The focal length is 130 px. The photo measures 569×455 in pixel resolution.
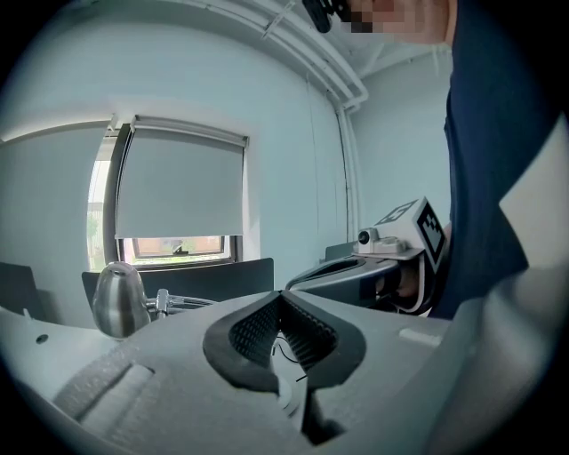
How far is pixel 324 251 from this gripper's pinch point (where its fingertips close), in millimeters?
1023

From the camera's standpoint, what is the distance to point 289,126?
2.875 ft

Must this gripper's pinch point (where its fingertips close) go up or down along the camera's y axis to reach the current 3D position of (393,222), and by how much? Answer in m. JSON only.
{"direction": "up", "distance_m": 0.058}

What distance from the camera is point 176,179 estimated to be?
587 millimetres

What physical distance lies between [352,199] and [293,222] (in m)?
0.884

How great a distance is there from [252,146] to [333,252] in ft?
3.037

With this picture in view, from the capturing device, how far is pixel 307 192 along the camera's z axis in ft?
3.131

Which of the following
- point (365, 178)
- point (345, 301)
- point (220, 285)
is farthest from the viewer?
point (365, 178)

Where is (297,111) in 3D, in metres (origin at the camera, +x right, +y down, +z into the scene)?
(0.122, -0.998, 0.946)

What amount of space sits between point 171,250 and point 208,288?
2.113 ft

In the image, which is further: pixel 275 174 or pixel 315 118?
pixel 315 118

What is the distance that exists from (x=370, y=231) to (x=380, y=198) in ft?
5.099

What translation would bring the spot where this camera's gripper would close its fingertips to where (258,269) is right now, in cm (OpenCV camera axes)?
(-12.4, 14.6, 48.8)

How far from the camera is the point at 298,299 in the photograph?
9.0 centimetres

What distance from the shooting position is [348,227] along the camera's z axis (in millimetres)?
1360

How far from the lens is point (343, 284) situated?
3.51 inches

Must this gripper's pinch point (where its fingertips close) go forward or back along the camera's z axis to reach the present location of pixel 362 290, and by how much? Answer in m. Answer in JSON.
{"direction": "back", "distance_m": 0.021}

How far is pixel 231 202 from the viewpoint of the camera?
2.582 ft

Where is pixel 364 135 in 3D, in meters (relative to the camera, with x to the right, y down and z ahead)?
(1.028, -1.166, 1.363)

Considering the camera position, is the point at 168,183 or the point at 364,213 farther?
the point at 364,213

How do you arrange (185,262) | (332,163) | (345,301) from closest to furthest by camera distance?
(345,301) < (185,262) < (332,163)

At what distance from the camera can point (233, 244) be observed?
857mm

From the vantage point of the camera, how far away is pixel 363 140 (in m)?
1.383

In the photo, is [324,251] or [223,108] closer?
[223,108]

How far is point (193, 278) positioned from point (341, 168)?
1.584m

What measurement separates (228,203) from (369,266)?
803 mm

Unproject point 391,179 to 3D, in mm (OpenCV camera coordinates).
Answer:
(1196, -528, 1201)
